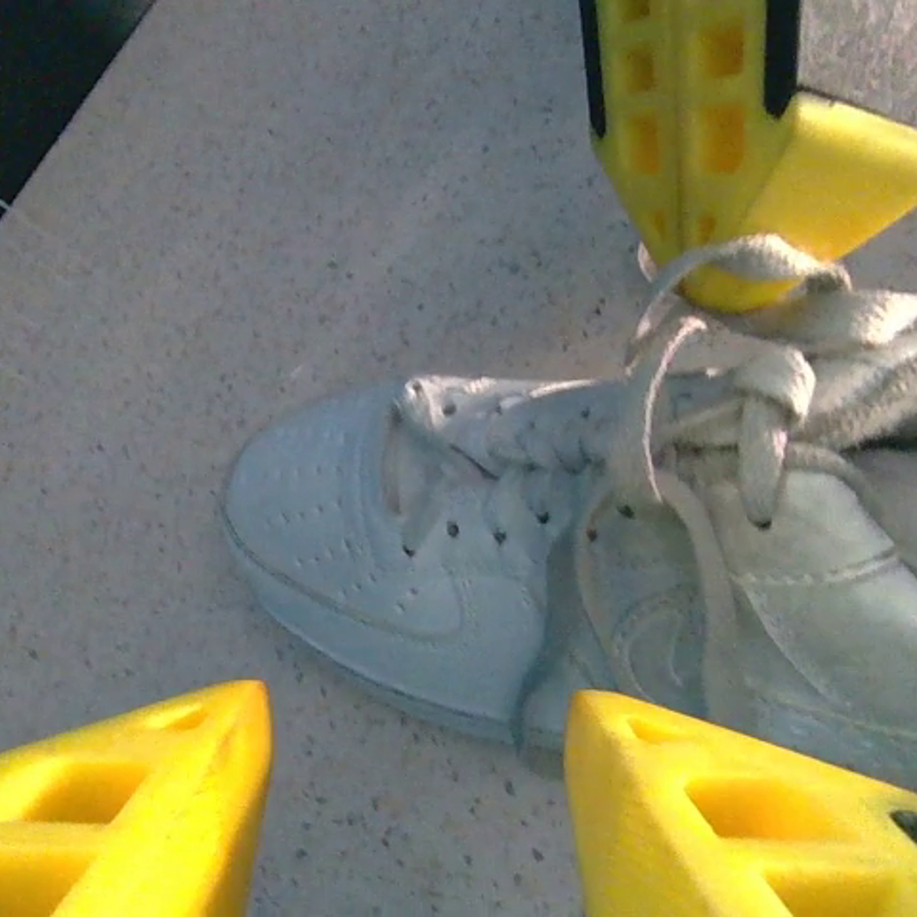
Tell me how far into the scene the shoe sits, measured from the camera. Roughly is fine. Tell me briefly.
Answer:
The camera's distance to the shoe comes out to 5in.
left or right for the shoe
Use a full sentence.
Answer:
With the gripper as reference, the shoe sits to the right.
